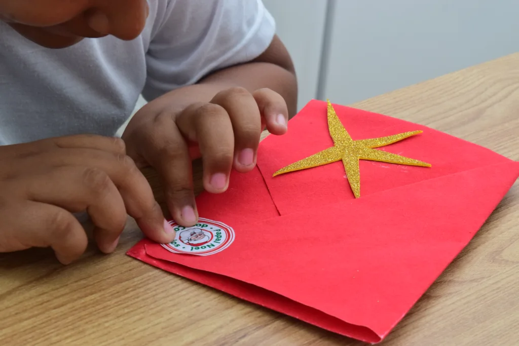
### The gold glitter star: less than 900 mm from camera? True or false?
true

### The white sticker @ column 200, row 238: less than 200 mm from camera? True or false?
false

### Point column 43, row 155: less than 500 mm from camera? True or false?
true

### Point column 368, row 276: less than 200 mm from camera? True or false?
false

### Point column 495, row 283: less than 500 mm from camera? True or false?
true

